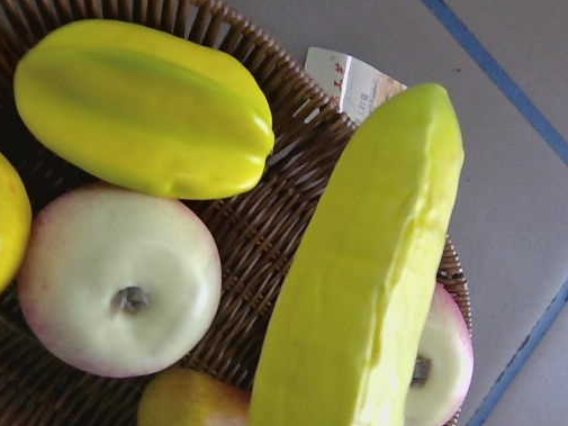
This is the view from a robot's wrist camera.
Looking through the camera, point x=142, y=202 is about 7.7 in away.
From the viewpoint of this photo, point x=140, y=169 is 7.7 in away.
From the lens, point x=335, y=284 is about 4.8 in away.
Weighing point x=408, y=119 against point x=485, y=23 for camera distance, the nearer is point x=408, y=119.
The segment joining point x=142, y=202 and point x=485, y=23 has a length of 9.3 in.
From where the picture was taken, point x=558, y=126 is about 13.3 in away.
